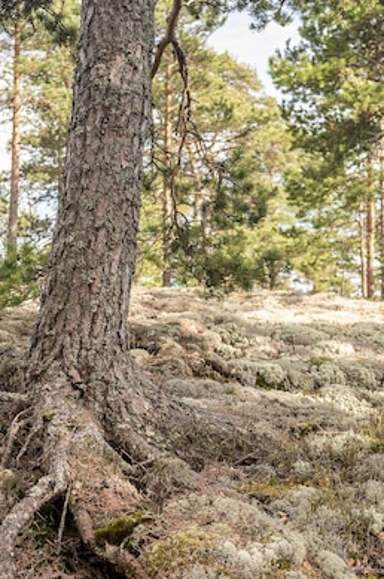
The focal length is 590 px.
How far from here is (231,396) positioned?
5.73 metres

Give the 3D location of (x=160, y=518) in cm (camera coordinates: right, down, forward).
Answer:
(-16, 118, 292)

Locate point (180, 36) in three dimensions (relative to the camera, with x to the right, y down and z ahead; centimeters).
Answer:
(-35, -748, 1836)

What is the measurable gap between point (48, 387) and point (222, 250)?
12.4ft

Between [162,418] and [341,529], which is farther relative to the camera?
[162,418]

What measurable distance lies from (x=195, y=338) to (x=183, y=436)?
336 cm

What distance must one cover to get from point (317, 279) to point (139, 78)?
904 inches

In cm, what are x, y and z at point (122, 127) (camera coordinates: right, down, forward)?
(-49, -113, 426)

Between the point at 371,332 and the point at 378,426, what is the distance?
15.2 ft

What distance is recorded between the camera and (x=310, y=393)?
642 cm

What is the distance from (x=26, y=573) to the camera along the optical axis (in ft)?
8.76

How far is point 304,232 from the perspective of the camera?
17.2m

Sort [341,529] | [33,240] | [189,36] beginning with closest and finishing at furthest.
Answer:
[341,529], [33,240], [189,36]

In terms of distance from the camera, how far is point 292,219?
23876mm

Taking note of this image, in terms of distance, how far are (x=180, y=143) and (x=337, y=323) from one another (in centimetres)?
493

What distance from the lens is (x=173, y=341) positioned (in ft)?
23.4

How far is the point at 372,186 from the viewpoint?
48.8ft

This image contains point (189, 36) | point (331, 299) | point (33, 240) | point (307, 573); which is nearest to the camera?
point (307, 573)

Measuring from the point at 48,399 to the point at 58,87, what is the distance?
1738 cm

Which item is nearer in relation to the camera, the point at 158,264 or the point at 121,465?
the point at 121,465

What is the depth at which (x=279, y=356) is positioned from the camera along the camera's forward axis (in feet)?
25.3

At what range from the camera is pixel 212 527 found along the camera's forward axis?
9.35 ft

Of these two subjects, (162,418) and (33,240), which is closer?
(162,418)
